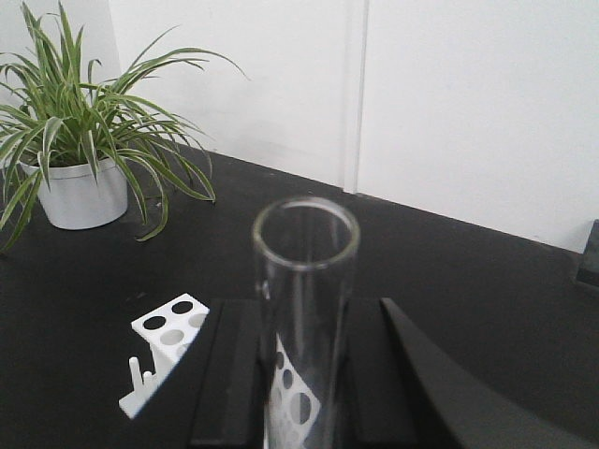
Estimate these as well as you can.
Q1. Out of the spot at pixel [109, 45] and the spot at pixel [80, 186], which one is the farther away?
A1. I think the spot at pixel [109, 45].

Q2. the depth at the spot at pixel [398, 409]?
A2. The depth is 0.080 m.

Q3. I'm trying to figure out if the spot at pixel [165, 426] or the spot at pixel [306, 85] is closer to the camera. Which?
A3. The spot at pixel [165, 426].

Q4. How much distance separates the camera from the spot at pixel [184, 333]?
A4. I'd estimate 0.462 m.

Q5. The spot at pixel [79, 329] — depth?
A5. 0.602 m.

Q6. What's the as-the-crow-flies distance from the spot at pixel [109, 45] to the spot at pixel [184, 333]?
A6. Approximately 1.008 m.

